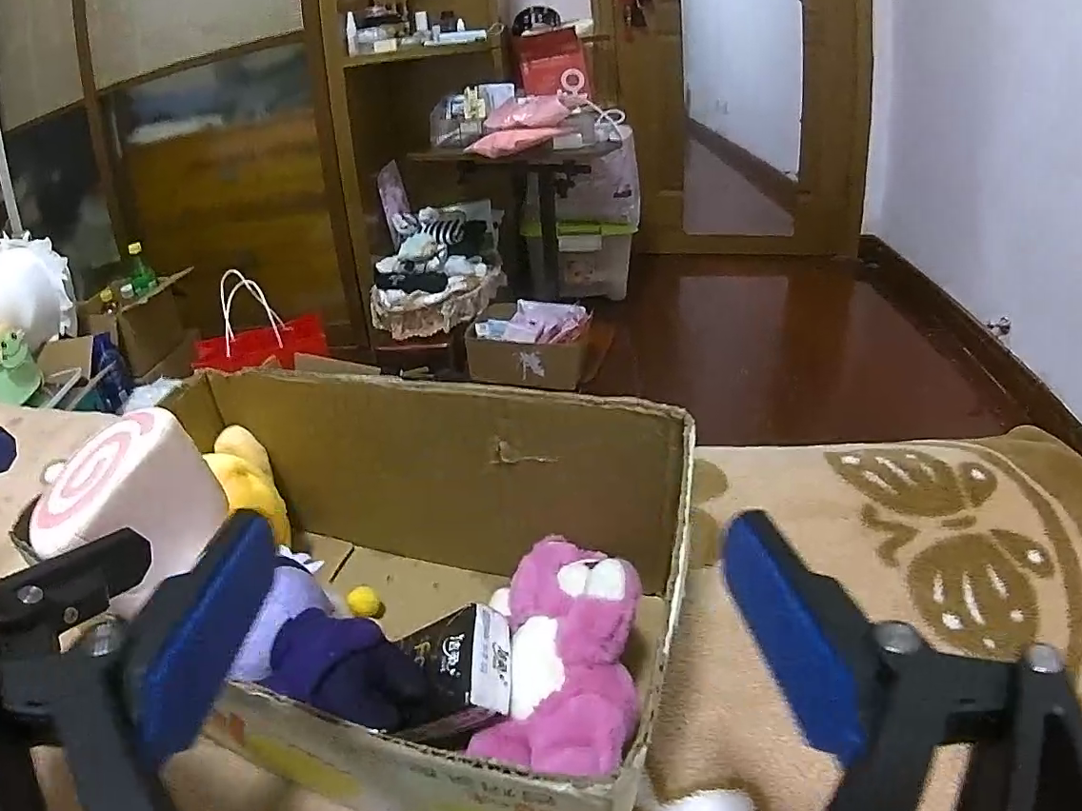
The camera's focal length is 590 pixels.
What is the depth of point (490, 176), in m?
1.437
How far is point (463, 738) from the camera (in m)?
0.182
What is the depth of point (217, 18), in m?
1.046
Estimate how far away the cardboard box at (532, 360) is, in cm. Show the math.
True size: about 24.0 cm
Opposite edges: (466, 356), (584, 364)
Size in the image = sqrt((584 - 466)^2 + (364 - 356)^2) = 118 px
Distance = focal length * true size / size in the image = 590 * 24.0 / 118 = 120.0 cm
